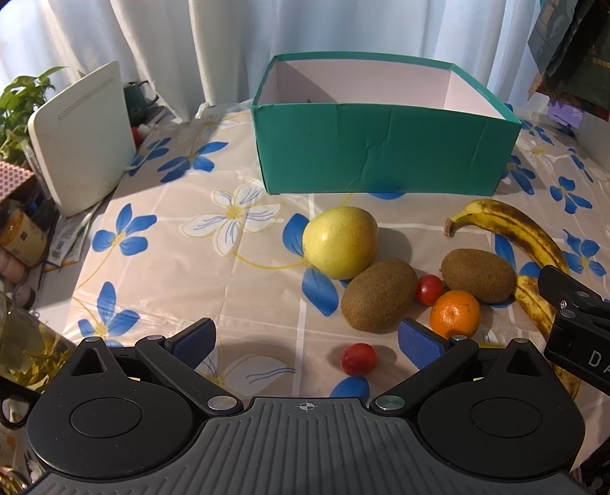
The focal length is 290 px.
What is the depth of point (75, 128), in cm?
26.8
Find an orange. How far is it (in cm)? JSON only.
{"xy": [456, 312], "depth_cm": 18.5}
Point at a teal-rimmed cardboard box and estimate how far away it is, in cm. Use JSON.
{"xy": [342, 121], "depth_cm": 23.8}
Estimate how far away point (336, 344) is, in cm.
21.3
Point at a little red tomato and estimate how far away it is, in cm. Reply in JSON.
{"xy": [431, 288], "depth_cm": 21.5}
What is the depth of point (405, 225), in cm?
27.8
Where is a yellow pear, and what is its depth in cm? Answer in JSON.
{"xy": [339, 239], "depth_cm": 21.1}
